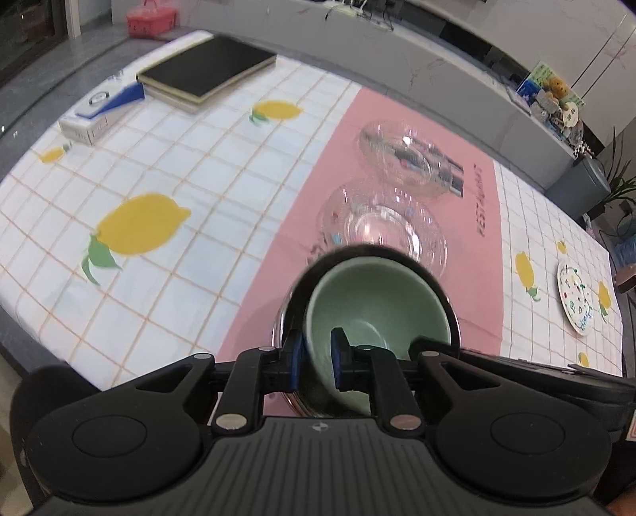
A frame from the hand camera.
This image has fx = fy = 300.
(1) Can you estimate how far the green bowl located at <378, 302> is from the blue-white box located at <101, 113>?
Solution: roughly 40.3 centimeters
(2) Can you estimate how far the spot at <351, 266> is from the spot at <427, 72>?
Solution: roughly 147.8 centimeters
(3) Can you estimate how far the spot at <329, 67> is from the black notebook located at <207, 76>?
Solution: roughly 119.9 centimeters
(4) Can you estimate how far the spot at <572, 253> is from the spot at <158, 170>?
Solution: roughly 75.6 centimeters
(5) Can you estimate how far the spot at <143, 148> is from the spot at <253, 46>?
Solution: roughly 30.3 centimeters
